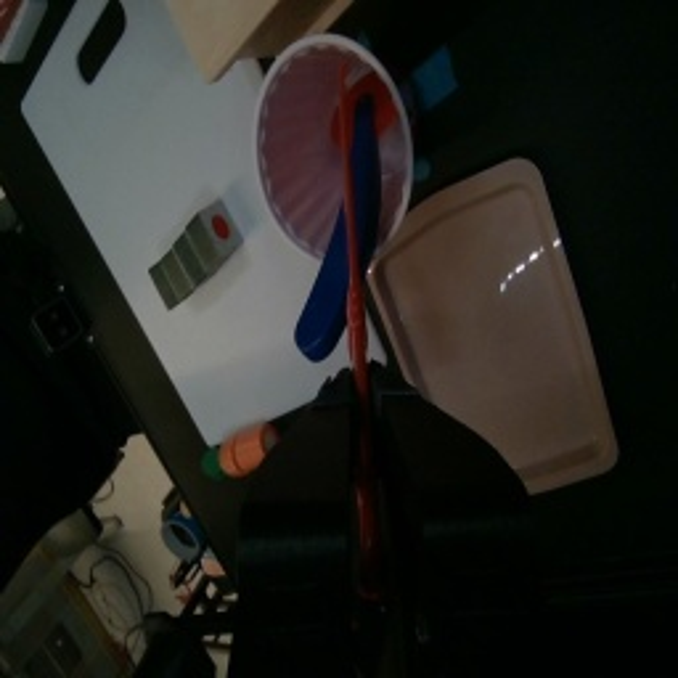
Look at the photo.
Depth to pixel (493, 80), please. 28.6 centimetres
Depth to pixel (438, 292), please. 35.5 centimetres
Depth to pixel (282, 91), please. 24.8 centimetres
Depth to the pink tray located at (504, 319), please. 34.3 centimetres
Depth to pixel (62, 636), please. 230.9 centimetres
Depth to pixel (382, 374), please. 12.5 centimetres
